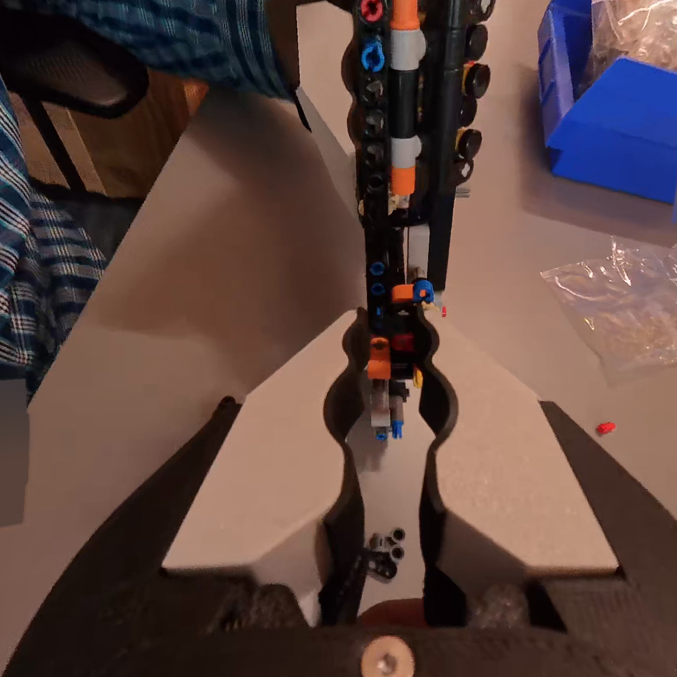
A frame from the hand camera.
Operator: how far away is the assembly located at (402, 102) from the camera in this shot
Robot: about 11.3 centimetres
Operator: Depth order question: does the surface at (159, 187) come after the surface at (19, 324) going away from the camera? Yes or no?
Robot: yes
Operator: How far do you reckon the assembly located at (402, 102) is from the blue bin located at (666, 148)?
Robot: about 33.4 centimetres
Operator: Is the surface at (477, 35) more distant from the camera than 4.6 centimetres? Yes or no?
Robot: yes
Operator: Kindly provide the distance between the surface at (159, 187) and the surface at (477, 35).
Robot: about 27.2 centimetres
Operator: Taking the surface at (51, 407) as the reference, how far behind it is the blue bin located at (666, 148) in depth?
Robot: about 8.3 centimetres
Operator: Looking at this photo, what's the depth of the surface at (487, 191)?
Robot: about 35.9 centimetres
